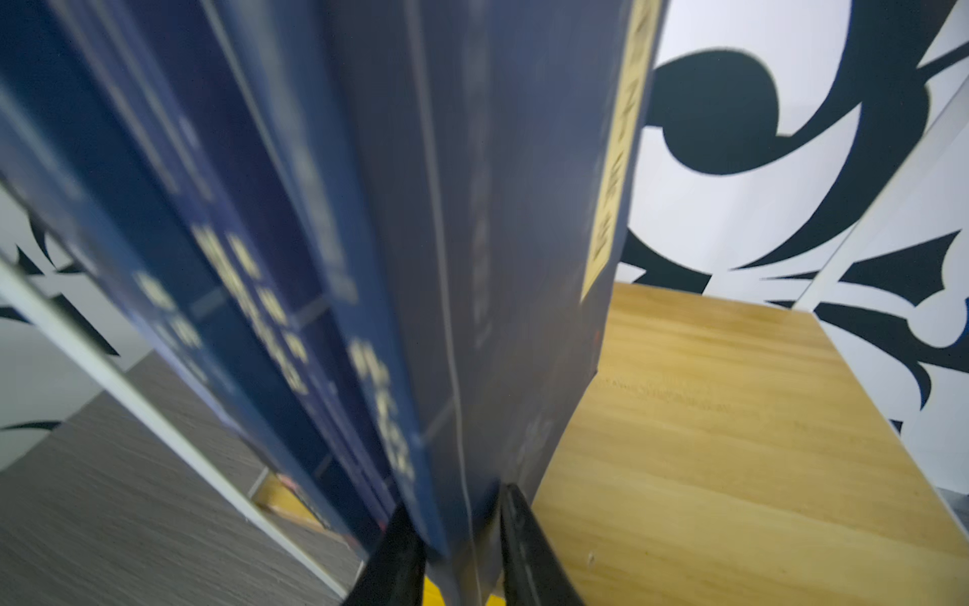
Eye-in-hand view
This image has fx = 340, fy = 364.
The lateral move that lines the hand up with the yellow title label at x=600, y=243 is 4.6cm right.
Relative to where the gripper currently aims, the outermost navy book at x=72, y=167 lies 5.0cm left and 8.3cm up.
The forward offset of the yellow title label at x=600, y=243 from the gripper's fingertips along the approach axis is 4.6cm.
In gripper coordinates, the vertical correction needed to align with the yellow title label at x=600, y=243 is 5.5cm up.
